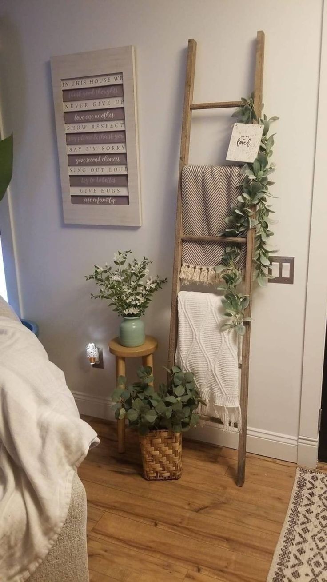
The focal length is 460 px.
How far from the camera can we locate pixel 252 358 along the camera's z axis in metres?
2.15

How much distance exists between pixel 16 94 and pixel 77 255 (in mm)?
885

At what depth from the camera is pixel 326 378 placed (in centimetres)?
204

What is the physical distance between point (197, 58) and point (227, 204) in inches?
25.4

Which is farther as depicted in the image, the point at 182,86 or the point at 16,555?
the point at 182,86

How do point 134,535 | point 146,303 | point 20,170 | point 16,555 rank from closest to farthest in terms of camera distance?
1. point 16,555
2. point 134,535
3. point 146,303
4. point 20,170

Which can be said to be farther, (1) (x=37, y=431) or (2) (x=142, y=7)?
(2) (x=142, y=7)

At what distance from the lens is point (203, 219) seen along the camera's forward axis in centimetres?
197

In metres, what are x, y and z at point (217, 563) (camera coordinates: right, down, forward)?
(0.19, 0.94, 1.61)

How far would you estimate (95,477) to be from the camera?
2082 millimetres

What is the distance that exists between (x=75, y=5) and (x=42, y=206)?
3.16 feet

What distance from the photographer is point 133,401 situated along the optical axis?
77.3 inches

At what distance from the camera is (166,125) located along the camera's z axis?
2100mm

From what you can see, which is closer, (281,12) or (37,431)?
(37,431)

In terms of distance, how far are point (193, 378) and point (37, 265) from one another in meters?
1.14

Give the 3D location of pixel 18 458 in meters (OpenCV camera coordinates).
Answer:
(-0.38, 0.44, 1.21)

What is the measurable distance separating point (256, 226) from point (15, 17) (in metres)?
1.61

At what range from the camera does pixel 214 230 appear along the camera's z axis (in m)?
1.96

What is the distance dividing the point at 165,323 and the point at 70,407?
40.5 inches

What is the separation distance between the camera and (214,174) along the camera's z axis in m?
1.90

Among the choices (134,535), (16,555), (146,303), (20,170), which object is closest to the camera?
(16,555)

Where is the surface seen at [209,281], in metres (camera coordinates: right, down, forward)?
(0.20, -0.04, 2.00)

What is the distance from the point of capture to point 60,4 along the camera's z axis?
7.18 ft
